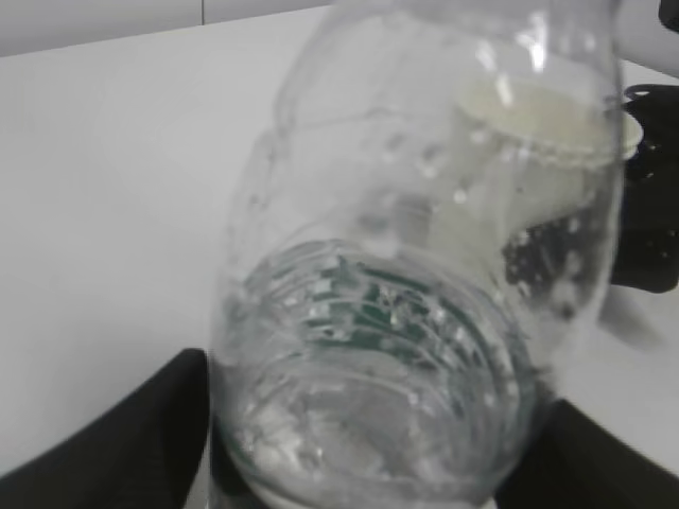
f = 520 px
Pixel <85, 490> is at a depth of 68 millimetres.
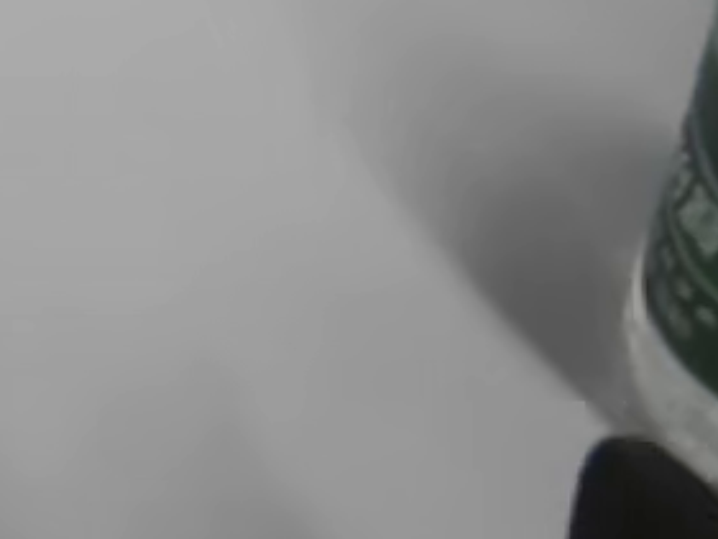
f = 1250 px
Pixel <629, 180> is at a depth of 265 millimetres.
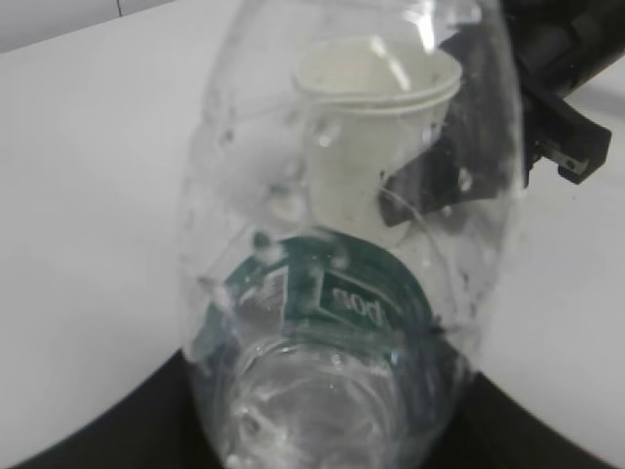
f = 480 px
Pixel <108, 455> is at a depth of 67 millimetres.
